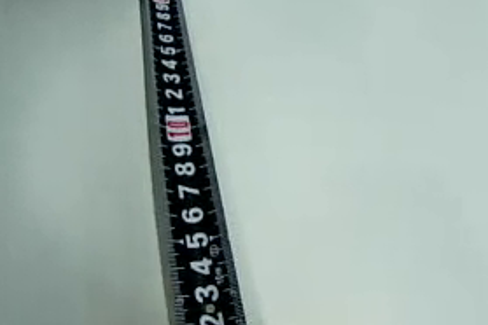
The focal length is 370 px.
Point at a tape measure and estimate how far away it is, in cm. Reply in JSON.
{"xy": [209, 320], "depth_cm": 12.1}
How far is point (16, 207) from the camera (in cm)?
15.4
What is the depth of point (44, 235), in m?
0.148
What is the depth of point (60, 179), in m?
0.160
